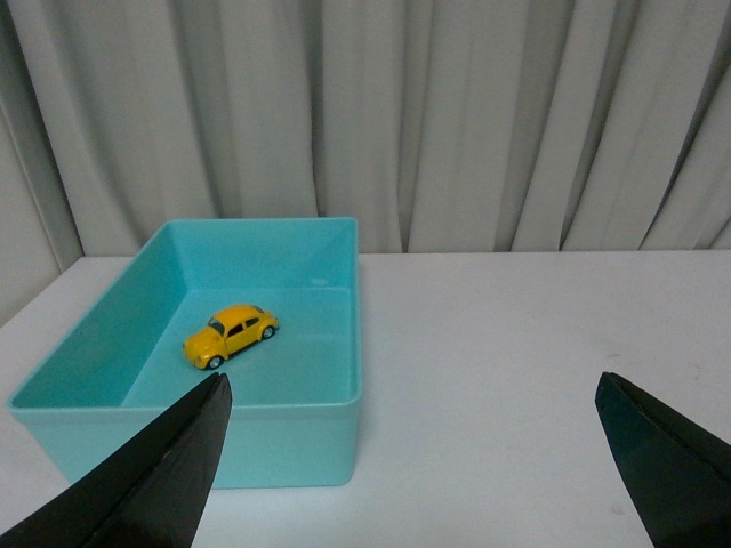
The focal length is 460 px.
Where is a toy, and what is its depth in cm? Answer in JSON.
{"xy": [240, 325], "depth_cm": 46.4}
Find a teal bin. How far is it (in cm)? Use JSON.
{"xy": [95, 393], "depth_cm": 39.8}
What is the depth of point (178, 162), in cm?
57.5
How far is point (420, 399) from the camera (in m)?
0.443
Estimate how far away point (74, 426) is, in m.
0.288
